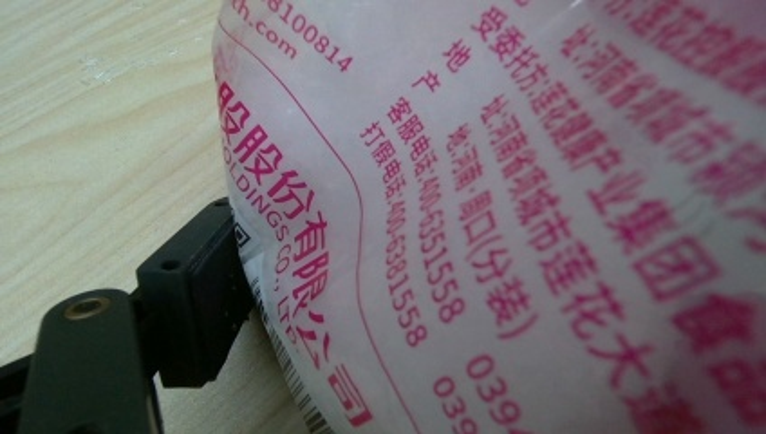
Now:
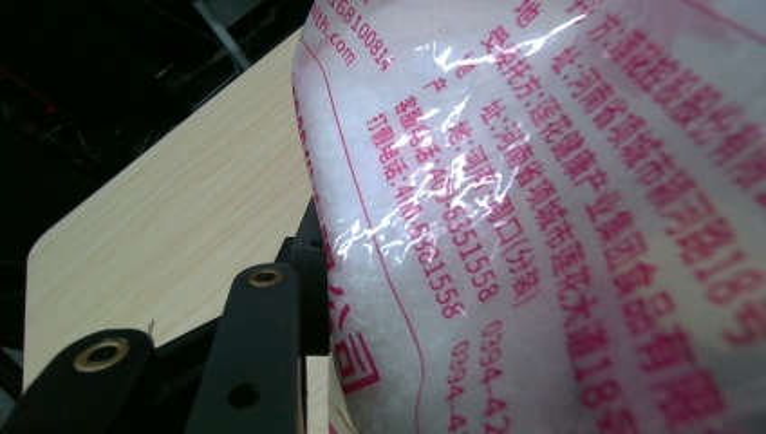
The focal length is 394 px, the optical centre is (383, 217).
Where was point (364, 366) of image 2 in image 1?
moved
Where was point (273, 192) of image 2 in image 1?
out of view
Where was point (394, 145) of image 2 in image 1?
moved
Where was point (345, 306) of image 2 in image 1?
moved
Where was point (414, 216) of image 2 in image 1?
moved
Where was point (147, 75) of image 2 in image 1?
out of view
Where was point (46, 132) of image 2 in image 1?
out of view
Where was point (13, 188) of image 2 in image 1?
out of view
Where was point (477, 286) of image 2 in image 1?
moved
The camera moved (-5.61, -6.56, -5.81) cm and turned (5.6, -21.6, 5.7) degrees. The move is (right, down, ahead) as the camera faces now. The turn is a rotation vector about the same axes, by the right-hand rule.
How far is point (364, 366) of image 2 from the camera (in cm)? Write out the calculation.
In image 1: it moved, so can't triangulate
Estimated depth ≈ 7.5 cm
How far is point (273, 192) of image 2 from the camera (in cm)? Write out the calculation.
In image 1: out of view, so can't triangulate
Estimated depth ≈ 30.5 cm
